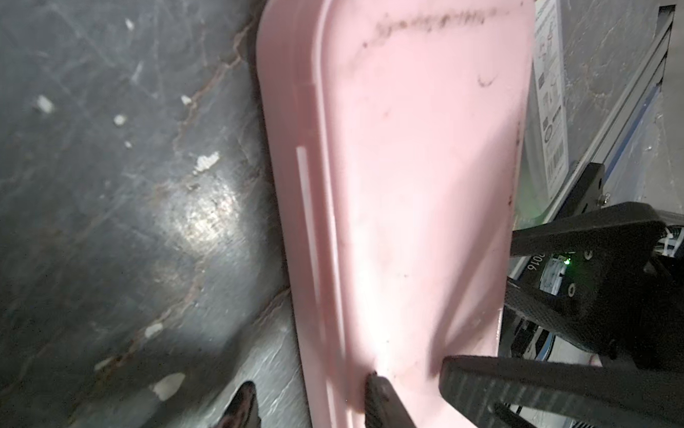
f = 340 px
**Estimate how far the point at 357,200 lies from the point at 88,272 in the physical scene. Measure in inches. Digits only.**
2.3

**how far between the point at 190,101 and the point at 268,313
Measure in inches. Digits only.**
2.4

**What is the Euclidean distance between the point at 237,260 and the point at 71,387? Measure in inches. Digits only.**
1.7

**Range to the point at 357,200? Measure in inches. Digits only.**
3.0

